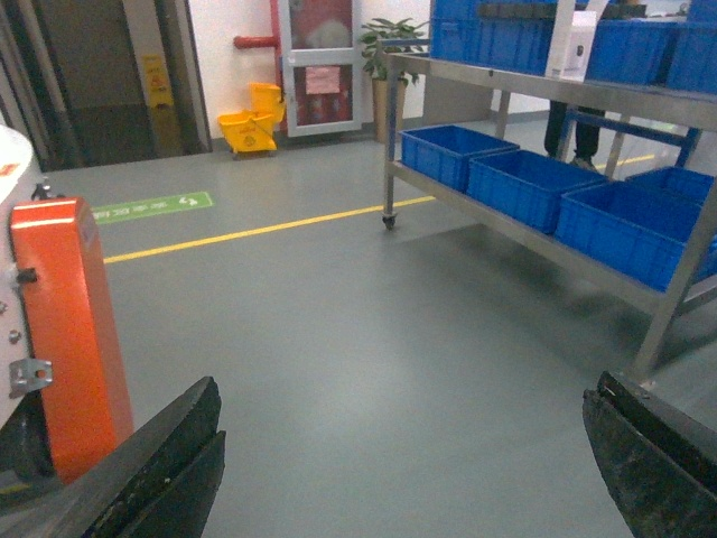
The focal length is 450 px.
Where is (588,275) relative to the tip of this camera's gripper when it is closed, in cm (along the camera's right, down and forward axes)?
(69.2, -4.0, 134.3)

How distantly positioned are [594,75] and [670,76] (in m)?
0.23

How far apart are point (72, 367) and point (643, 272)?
4.658ft

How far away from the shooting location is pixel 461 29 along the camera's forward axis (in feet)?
6.20

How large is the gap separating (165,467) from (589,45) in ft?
5.63

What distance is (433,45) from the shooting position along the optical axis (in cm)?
209.0

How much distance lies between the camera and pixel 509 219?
172.3 cm

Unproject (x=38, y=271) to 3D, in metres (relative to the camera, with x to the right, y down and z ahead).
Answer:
(-0.477, -0.013, 0.650)

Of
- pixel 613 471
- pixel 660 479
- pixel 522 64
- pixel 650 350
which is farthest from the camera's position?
pixel 522 64

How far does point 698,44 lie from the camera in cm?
128.1

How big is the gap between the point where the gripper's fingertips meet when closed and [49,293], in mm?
729

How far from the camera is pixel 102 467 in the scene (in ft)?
0.24

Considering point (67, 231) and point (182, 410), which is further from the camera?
point (67, 231)

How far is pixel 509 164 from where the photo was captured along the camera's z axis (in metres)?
2.00

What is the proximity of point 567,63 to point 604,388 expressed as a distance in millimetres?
1632

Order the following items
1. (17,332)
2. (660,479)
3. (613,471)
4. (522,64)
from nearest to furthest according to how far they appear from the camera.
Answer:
1. (660,479)
2. (613,471)
3. (17,332)
4. (522,64)

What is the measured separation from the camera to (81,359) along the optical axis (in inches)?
26.23

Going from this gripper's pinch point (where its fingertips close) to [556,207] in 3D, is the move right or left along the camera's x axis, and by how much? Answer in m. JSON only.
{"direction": "right", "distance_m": 0.642}

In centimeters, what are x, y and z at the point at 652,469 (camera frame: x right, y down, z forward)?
(5.3, 3.6, 8.5)

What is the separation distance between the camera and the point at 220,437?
0.12 metres

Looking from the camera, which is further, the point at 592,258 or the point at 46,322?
the point at 592,258

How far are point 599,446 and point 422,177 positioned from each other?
6.865 feet

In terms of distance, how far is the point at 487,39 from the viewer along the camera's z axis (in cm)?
176.1

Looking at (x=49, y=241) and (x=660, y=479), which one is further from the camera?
(x=49, y=241)

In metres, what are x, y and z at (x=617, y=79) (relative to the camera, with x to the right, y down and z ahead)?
(0.809, -0.658, 1.465)

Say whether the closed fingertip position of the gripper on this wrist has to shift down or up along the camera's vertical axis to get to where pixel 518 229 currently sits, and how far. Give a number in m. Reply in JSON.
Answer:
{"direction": "up", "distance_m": 0.213}

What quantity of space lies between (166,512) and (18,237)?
0.74 meters
